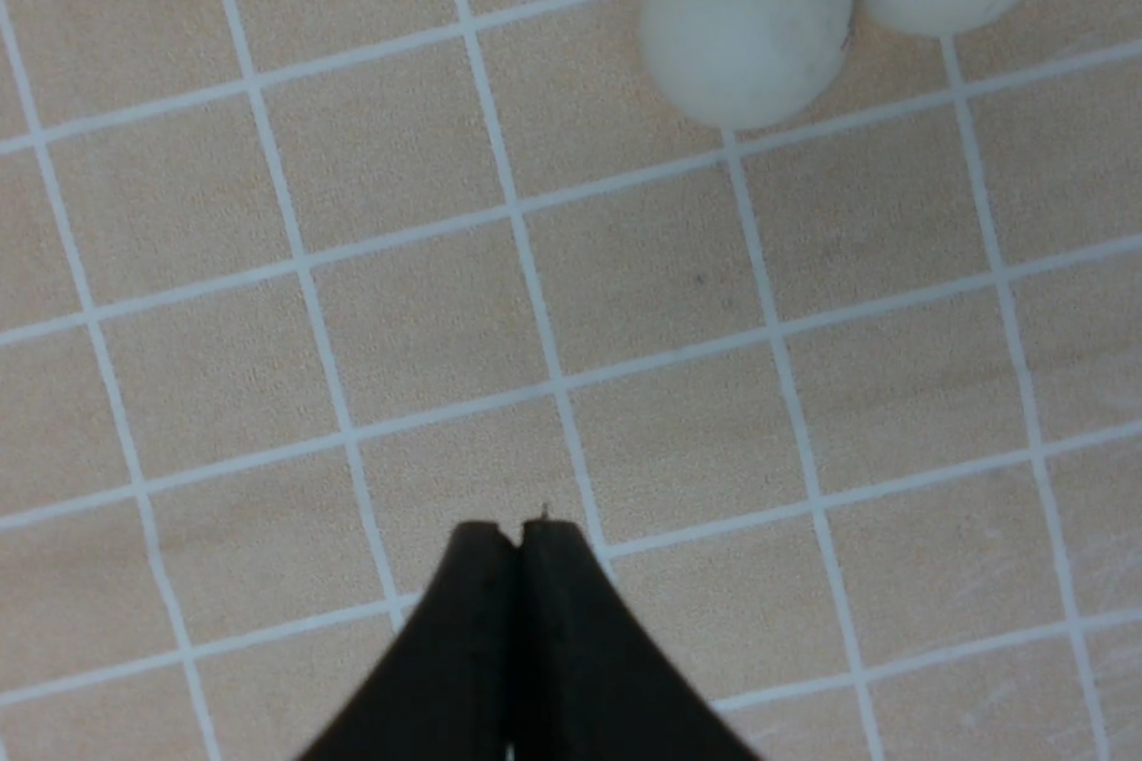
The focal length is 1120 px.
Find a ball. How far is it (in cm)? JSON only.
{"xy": [743, 32], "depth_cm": 19.8}
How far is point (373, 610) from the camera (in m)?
0.247
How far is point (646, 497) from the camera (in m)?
0.243
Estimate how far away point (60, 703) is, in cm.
25.1
